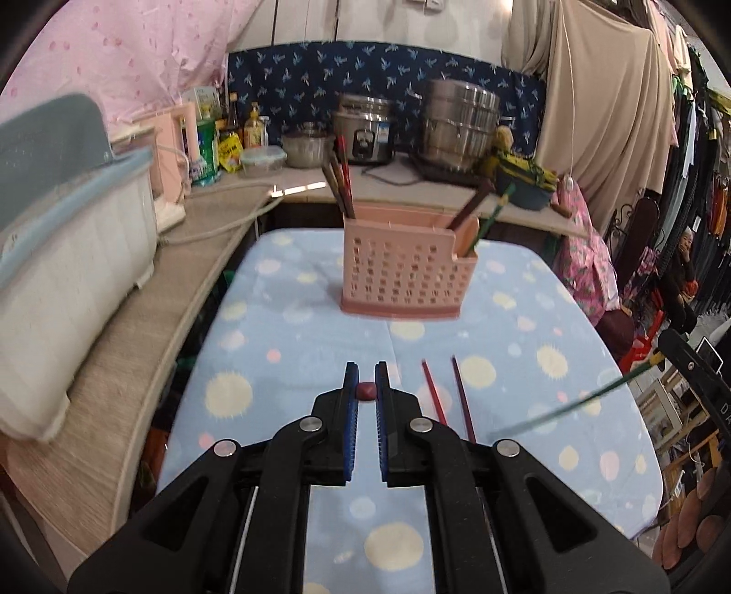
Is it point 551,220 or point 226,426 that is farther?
point 551,220

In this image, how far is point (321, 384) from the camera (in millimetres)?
316

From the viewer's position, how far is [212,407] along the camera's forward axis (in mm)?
272

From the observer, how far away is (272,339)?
36.0 cm

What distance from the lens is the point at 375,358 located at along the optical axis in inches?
13.92

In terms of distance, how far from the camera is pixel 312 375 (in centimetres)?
32.6

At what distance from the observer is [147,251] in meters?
0.300

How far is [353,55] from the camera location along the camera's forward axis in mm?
836

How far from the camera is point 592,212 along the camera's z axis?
109.5 centimetres

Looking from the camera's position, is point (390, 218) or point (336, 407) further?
point (390, 218)

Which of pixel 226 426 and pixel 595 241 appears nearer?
pixel 226 426

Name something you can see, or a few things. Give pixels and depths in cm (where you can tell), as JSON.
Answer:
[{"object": "brown chopstick", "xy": [462, 392], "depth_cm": 31.8}, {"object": "pink perforated utensil basket", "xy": [402, 273], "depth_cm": 36.5}, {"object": "dark red chopstick", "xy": [366, 391]}]

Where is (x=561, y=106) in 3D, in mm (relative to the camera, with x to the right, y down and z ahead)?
(877, -852, 813)

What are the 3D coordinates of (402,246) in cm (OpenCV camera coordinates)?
(4.4, -6.2, 34.1)

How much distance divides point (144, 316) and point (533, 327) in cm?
58.5

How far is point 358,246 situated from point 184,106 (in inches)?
21.60

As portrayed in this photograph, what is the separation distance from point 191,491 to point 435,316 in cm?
39.9

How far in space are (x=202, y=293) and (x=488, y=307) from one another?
0.443 m
